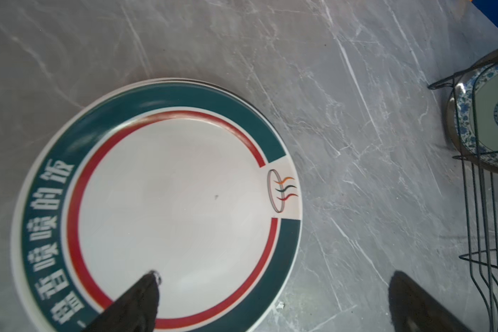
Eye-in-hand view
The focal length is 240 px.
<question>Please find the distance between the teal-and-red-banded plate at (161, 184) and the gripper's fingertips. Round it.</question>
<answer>11 cm</answer>
